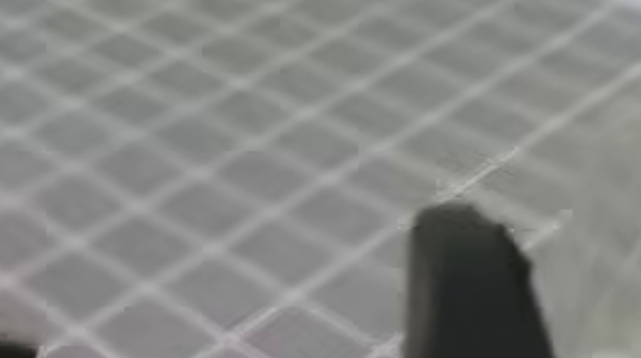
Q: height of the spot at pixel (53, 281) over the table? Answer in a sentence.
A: Its height is 0.0 cm.
